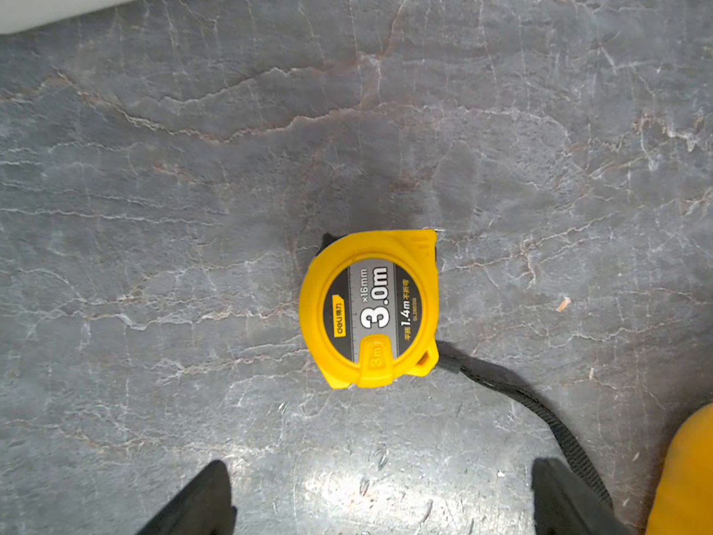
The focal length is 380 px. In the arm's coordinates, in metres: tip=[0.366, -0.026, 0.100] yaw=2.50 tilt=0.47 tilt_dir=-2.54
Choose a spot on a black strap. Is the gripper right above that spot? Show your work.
Black strap: at (456, 362)
Where the gripper would land: (349, 378)
Gap right in the picture ≈ 0.054 m
Gap up in the picture ≈ 0.005 m
Picture right, in the arm's axes = (cos(yaw), sin(yaw)) = (cos(2.50), sin(2.50)) = (-0.801, 0.598)
Picture up, in the arm's axes = (-sin(yaw), cos(yaw)) = (-0.598, -0.801)
Move = gap right × picture right + gap up × picture up = 0.054 × (-0.801, 0.598) + 0.005 × (-0.598, -0.801) = (-0.046, 0.028) m
Goal = tip + move = (0.366, -0.026) + (-0.046, 0.028) = (0.320, 0.002) m
Distance to move = √((-0.046)² + 0.028²) = 0.054 m
Lined up (within 0.02 m)? 0.054 ≥ 0.02, so no
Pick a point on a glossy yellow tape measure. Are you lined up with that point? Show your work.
Glossy yellow tape measure: at (370, 288)
Where the gripper would land: (349, 378)
Gap right in the picture ≈ 0.005 m
Gap up in the picture ≈ 0.043 m
Picture right, in the arm's axes = (cos(yaw), sin(yaw)) = (cos(2.50), sin(2.50)) = (-0.801, 0.598)
Picture up, in the arm's axes = (-sin(yaw), cos(yaw)) = (-0.598, -0.801)
Move = gap right × picture right + gap up × picture up = 0.005 × (-0.801, 0.598) + 0.043 × (-0.598, -0.801) = (-0.030, -0.031) m
Goal = tip + move = (0.366, -0.026) + (-0.030, -0.031) = (0.336, -0.057) m
Distance to move = √((-0.030)² + (-0.031)²) = 0.043 m
Lined up (within 0.02 m)? 0.043 ≥ 0.02, so no
